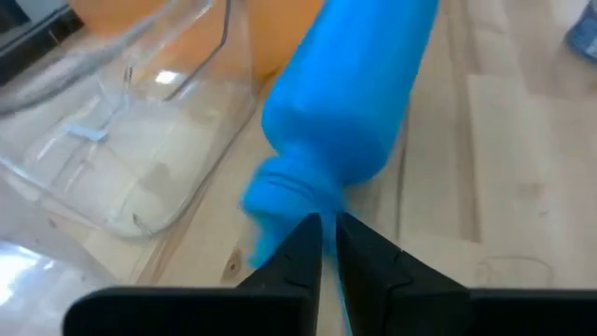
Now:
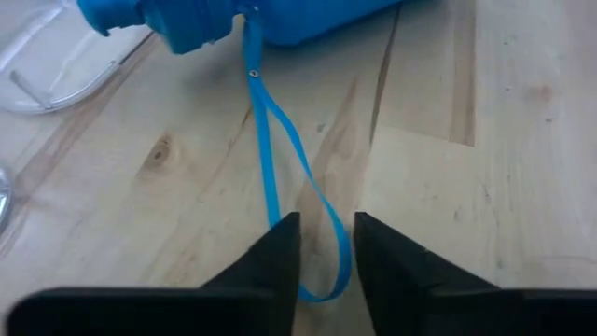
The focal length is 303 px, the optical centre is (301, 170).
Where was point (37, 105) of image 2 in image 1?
[139, 229]
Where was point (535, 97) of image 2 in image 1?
[529, 192]
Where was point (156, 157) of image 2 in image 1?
[231, 268]
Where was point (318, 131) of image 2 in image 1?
hidden
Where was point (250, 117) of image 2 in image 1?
hidden
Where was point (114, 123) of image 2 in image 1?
[197, 241]
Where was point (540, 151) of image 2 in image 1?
[539, 242]
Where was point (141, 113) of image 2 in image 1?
[216, 231]
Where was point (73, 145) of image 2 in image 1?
[168, 261]
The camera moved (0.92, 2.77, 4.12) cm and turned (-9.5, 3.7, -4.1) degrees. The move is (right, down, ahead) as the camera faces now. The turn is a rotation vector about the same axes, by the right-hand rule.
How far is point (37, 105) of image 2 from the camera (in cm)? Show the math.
Same point in image 1: (139, 229)
Lens distortion: small
Without the rotation = (139, 229) rotated by (9.5, -3.7, 4.1) degrees = (114, 167)
Disparity in x = 114 - 37 = 77 px
Pixels from centre = 114 - 301 = -187 px
Depth = (focal length * move right - pixels from centre * move ahead) / disparity = (303 * 0.92 - (-187) * 4.12) / 77 = (278.76 - (-770.44)) / 77 = 1049.2 / 77 = 13.6 cm
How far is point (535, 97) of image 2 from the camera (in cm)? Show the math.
Same point in image 1: (529, 192)
Lens distortion: small
Without the rotation = (529, 192) rotated by (9.5, -3.7, 4.1) degrees = (499, 157)
Disparity in y = 157 - 97 = 60 px
Pixels from centre = 157 - 170 = -13 px
Depth = (focal length * move down - pixels from centre * move ahead) / disparity = (303 * 2.77 - (-13) * 4.12) / 60 = (839.31 - (-53.56)) / 60 = 892.87 / 60 = 14.9 cm
